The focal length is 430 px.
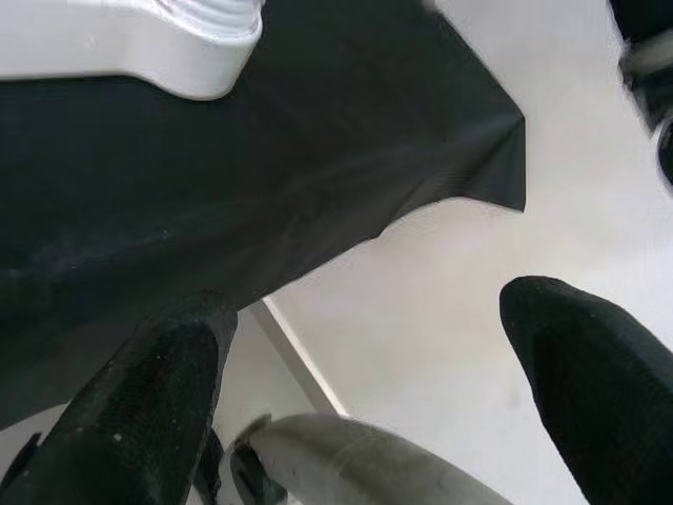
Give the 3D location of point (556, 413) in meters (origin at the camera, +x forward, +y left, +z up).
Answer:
(0.079, -0.040, -0.030)

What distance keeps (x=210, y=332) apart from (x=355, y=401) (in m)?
0.858

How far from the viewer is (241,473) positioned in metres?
0.453

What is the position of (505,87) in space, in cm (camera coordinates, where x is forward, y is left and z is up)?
(49.5, -19.1, 18.9)

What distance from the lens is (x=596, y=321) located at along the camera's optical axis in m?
0.074

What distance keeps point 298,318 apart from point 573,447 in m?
0.863

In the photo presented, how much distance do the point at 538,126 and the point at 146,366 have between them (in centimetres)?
51.6

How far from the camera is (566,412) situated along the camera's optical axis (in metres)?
0.076

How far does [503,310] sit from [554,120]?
0.448 meters

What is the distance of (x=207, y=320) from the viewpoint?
0.265 feet

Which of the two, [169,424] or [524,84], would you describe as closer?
[169,424]

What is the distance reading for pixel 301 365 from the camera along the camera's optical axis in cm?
92.9

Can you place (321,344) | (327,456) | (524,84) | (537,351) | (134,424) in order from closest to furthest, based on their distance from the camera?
(134,424), (537,351), (327,456), (524,84), (321,344)

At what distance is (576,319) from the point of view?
76mm

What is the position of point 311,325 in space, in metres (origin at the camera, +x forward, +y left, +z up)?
(0.900, 0.058, -0.155)

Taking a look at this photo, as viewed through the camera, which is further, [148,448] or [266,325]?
[266,325]

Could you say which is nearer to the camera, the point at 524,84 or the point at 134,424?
the point at 134,424

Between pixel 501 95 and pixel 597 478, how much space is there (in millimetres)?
489

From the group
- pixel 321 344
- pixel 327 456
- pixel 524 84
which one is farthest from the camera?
pixel 321 344

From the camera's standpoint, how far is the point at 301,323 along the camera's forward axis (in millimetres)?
922

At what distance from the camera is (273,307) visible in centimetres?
95.4

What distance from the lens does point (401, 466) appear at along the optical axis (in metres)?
0.304

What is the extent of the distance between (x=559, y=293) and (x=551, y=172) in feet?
1.527
